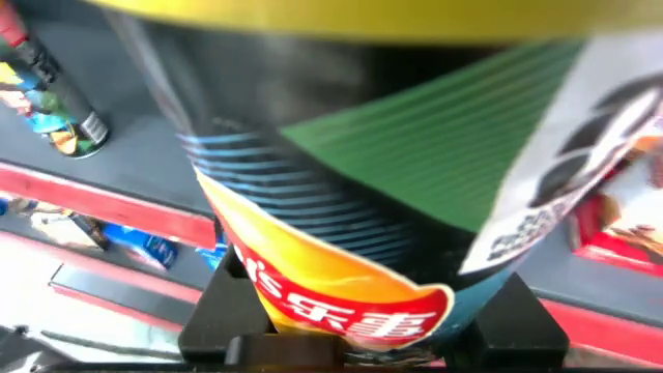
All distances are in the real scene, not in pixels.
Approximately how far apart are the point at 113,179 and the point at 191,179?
91 millimetres

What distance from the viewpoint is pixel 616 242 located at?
0.927 feet

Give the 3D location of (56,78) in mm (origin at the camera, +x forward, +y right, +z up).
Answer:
(338, -276, 109)

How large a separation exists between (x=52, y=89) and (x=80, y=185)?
0.363 ft

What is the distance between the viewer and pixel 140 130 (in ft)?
1.40

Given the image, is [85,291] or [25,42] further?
[85,291]

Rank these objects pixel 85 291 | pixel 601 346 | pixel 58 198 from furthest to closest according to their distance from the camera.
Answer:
pixel 85 291, pixel 58 198, pixel 601 346

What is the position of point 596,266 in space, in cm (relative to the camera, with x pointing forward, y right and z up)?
(31.3, 24.3, -7.3)

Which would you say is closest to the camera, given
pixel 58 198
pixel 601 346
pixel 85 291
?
pixel 601 346

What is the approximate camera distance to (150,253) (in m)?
0.66

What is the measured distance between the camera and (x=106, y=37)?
532mm

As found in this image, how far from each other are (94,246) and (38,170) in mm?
390

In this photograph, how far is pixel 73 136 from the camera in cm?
37.8

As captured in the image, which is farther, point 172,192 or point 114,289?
point 114,289

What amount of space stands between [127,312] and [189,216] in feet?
2.81

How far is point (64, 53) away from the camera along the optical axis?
1.708 ft

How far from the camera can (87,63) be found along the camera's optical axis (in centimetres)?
50.4

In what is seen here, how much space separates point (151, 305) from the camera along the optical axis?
0.99m

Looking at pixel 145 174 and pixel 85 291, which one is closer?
pixel 145 174

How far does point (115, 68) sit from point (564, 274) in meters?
0.61

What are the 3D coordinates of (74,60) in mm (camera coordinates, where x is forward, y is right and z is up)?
(511, -390, 192)

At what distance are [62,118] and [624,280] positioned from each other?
573 millimetres

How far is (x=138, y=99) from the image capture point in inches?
17.91
